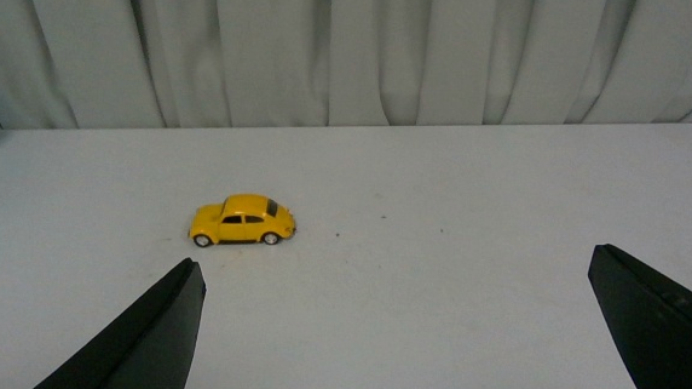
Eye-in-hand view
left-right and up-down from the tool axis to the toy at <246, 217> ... left 9.5 centimeters; down 21.4 centimeters
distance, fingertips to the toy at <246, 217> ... 37.4 centimeters
